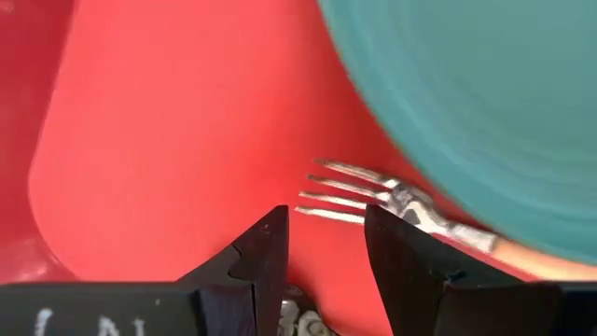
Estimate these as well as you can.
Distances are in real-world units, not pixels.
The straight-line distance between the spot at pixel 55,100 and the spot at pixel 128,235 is 6.4 cm.
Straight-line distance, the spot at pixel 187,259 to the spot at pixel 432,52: 13.6 cm.
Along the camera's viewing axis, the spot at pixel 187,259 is 13.6 cm out.
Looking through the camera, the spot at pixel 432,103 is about 12.2 cm away.
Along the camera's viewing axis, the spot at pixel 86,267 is 13.5 cm out.
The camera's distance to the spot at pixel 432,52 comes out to 11.9 cm.
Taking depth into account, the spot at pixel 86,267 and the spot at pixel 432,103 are 16.7 cm apart.
